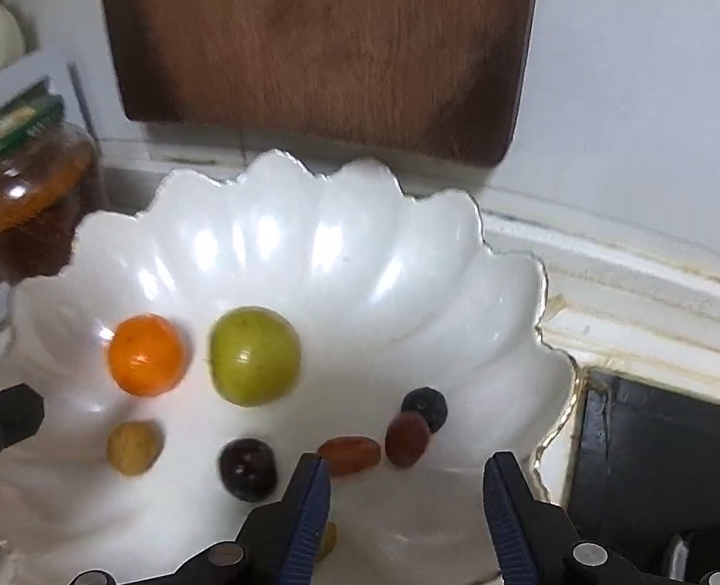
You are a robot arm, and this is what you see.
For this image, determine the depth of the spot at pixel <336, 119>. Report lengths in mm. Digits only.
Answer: 241
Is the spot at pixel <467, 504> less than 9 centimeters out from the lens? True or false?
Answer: false
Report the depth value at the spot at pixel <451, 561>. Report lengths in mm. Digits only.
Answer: 141
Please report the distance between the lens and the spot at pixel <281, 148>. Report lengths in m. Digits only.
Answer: 0.310
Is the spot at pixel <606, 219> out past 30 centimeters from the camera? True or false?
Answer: false
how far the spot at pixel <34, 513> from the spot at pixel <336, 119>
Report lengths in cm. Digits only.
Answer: 24.4
